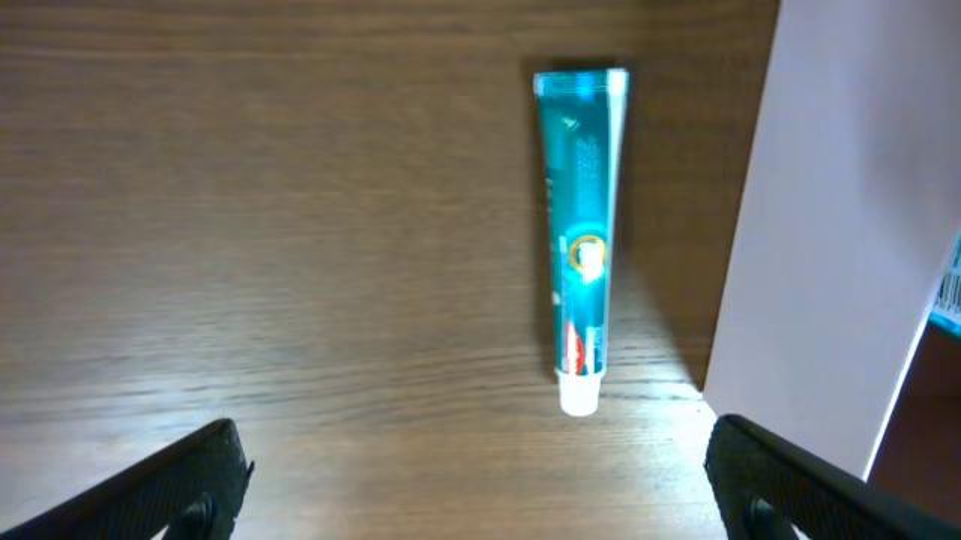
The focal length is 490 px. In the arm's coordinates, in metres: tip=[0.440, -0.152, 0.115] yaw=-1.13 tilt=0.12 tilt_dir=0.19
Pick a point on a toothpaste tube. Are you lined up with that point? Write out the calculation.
Toothpaste tube: pixel (581, 96)
Going straight down, the gripper lands at: (473, 253)
Gap right in the picture ≈ 0.041 m
Gap up in the picture ≈ 0.065 m
Picture right, in the arm's axes = (cos(yaw), sin(yaw)) = (cos(-1.13), sin(-1.13)) = (0.427, -0.904)
Picture up, in the arm's axes = (-sin(yaw), cos(yaw)) = (0.904, 0.427)
Move = gap right × picture right + gap up × picture up = 0.041 × (0.427, -0.904) + 0.065 × (0.904, 0.427) = (0.076, -0.009) m
New position = tip + move = (0.440, -0.152) + (0.076, -0.009) = (0.516, -0.161) m
Length of the move = √(0.076² + (-0.009)²) = 0.077 m
Lined up (within 0.02 m)? 0.077 ≥ 0.02, so no
